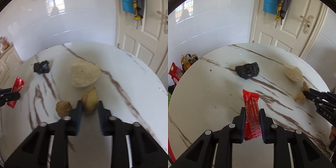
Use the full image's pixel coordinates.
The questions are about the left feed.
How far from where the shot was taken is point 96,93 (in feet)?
0.39

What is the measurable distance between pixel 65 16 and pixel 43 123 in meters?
1.22

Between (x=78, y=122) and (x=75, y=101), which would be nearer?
(x=78, y=122)

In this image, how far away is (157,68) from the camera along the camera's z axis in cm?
52.8

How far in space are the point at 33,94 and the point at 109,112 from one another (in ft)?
0.54

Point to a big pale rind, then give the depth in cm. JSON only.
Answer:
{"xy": [84, 75], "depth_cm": 13.3}

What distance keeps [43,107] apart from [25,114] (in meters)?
0.05

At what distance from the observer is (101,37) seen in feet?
3.73

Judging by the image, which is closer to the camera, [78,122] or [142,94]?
[78,122]

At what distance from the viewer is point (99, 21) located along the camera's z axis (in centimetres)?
91.5

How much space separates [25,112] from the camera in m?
0.13

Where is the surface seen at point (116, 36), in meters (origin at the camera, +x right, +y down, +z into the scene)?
(0.539, -0.812, 1.091)

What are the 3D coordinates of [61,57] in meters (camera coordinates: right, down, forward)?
(-0.072, -0.084, 0.235)

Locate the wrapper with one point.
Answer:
[17, 86]

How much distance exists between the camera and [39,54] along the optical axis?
0.938 ft

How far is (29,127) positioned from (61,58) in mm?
208

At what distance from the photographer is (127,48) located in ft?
3.16

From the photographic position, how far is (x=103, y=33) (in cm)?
107.4

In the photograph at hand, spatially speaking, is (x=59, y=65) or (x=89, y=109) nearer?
(x=89, y=109)
